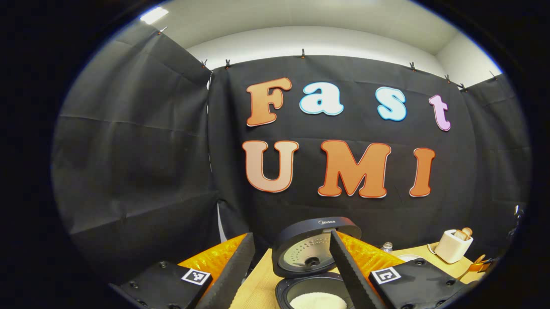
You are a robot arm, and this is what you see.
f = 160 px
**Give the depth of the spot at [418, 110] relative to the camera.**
62.3 cm

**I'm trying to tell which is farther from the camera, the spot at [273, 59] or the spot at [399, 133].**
The spot at [273, 59]

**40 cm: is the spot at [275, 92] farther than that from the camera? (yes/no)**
Yes

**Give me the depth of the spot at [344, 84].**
77.2 cm

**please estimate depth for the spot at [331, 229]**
28.9 cm

